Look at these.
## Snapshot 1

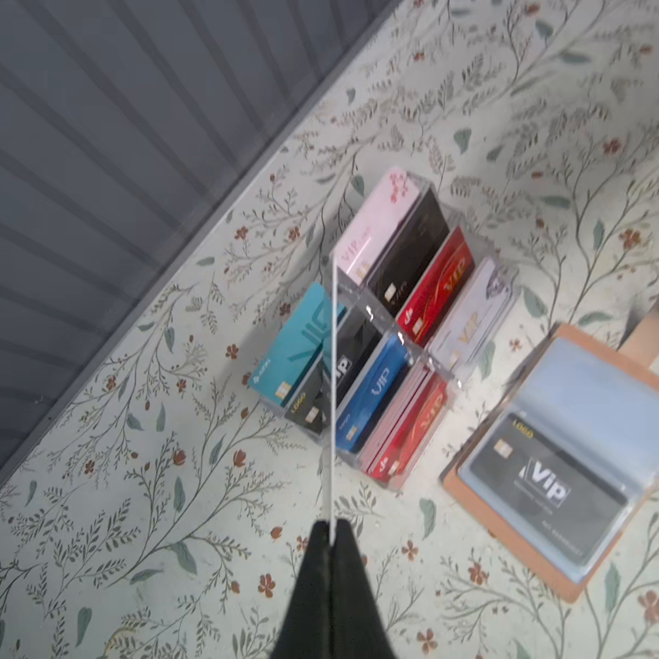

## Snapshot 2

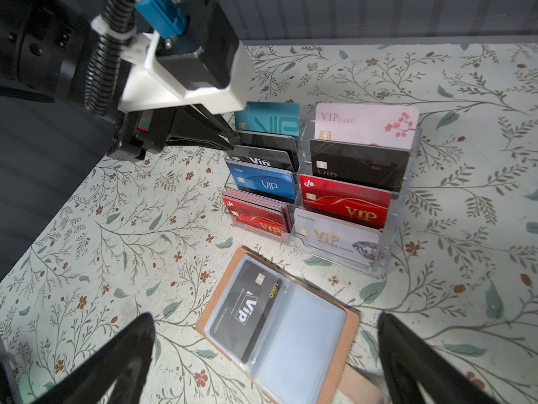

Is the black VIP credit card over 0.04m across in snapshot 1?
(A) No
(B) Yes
B
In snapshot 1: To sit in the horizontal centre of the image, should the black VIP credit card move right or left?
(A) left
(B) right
A
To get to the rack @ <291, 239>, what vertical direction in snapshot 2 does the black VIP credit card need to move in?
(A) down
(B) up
B
